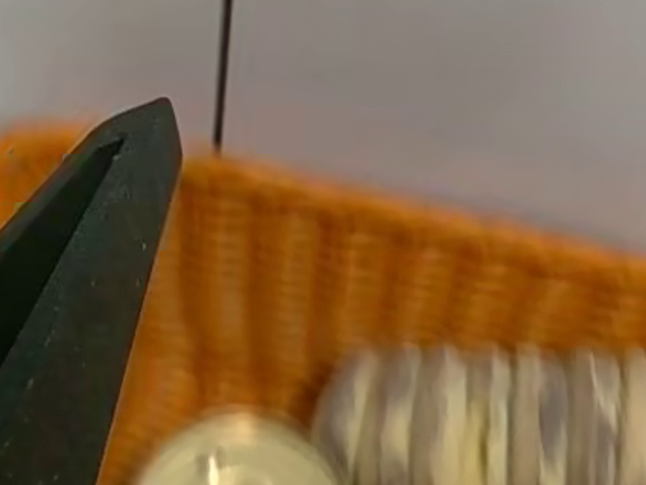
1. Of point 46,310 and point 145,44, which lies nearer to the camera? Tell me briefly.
Going with point 46,310.
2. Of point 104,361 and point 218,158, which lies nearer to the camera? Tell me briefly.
Going with point 104,361.
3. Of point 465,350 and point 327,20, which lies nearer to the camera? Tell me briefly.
Going with point 327,20.
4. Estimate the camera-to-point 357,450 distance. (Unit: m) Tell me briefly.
Maybe 0.327 m.
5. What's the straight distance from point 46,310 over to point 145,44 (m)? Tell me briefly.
Estimated: 0.242 m.
